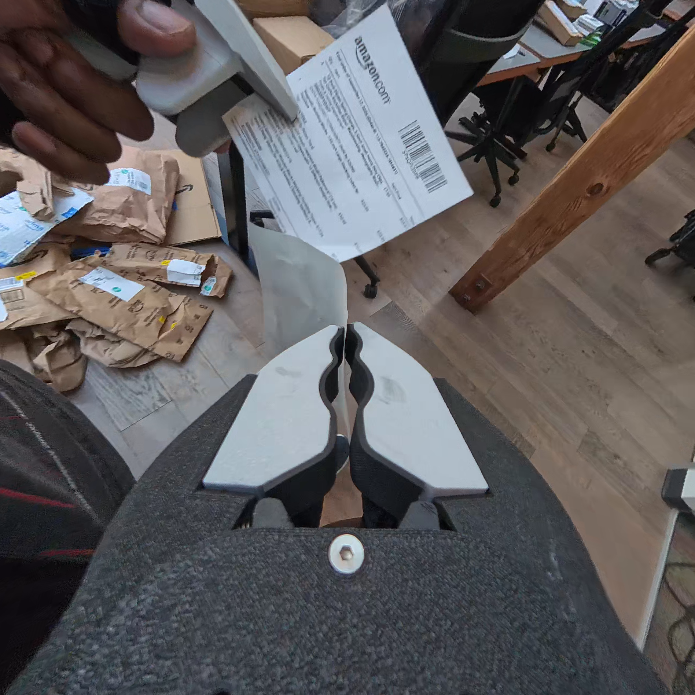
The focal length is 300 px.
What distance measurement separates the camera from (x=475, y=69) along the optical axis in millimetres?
810

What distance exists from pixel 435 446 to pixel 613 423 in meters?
1.930

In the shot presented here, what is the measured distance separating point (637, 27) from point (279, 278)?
2183 mm

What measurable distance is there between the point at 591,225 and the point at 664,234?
839mm

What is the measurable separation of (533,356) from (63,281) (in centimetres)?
196.0

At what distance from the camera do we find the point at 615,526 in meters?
1.221

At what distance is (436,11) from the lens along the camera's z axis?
0.506 metres

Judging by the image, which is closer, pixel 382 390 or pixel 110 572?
pixel 110 572

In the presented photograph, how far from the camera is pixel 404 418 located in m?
0.080

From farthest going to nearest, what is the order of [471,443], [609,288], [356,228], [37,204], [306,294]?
[609,288] → [37,204] → [356,228] → [306,294] → [471,443]

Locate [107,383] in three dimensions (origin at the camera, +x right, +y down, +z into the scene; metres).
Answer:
(-0.796, 0.122, 0.982)

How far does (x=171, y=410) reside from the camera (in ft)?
3.266

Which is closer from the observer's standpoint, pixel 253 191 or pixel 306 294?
pixel 306 294

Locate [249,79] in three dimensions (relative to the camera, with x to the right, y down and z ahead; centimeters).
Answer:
(-4.9, -13.5, 14.9)

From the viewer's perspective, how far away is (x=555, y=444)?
4.334 feet

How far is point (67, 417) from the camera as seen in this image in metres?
0.225

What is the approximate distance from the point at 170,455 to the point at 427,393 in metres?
0.070

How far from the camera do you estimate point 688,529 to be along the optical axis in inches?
51.35

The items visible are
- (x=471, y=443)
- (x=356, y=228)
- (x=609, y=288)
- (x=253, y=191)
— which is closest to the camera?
(x=471, y=443)

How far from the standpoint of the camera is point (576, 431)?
4.522 feet

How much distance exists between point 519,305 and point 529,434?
0.732 meters

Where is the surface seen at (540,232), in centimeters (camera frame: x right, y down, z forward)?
(73.3, -43.4, 112.1)
